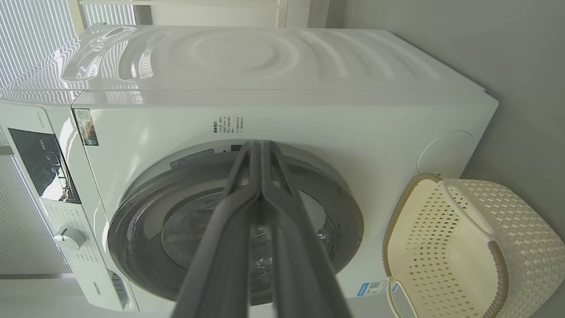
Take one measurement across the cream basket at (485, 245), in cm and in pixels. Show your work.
Actual span ≈ 31.0 cm
Opposite edges: (382, 245), (564, 245)
Apparent span = 564 - 382 = 182 px
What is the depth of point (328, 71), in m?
0.58
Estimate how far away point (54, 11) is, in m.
1.49
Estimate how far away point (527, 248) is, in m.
0.38
